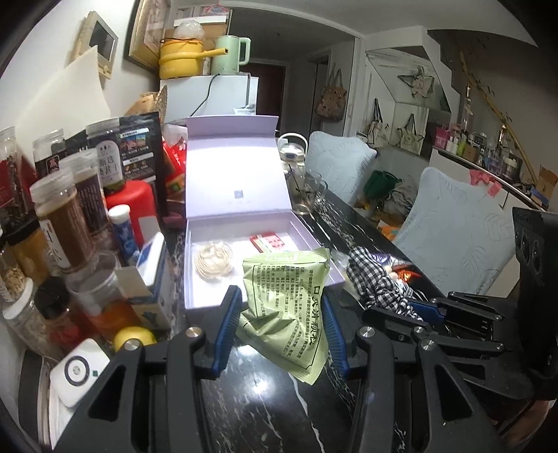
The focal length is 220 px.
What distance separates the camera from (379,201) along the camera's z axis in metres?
2.132

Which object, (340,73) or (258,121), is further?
(340,73)

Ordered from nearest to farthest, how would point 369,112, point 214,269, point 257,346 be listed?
point 257,346, point 214,269, point 369,112

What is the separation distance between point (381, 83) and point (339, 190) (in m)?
1.909

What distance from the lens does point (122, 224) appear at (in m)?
0.235

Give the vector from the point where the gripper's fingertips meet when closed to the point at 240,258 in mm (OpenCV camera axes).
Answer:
(-71, 9, 269)

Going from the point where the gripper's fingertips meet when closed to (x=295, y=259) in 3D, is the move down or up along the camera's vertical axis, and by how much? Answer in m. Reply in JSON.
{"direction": "up", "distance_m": 0.021}

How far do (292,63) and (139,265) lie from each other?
4.232 meters

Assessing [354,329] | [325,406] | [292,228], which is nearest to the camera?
[354,329]

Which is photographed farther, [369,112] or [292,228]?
[369,112]

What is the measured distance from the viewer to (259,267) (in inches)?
4.87

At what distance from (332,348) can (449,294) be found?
142 millimetres

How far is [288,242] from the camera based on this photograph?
46.1 cm

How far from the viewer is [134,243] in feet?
0.868

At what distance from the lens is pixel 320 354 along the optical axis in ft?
0.331

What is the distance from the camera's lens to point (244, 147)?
483 millimetres

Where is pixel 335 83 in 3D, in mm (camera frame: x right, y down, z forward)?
(667, -1753, 1953)

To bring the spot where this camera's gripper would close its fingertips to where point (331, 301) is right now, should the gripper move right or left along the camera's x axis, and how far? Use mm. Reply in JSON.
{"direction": "right", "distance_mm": 27}

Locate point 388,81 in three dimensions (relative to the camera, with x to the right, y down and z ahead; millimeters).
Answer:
(1207, -1682, 1653)

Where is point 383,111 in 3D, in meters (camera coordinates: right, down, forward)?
(1.153, -1.353, 1.845)

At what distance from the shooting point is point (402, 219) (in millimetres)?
1840

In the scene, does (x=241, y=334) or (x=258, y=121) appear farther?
(x=258, y=121)

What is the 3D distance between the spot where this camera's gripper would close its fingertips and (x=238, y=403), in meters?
0.170

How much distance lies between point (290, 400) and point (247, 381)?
0.184 ft

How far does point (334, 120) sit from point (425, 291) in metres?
2.314

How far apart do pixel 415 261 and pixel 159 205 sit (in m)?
0.768

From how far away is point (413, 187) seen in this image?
1841 mm
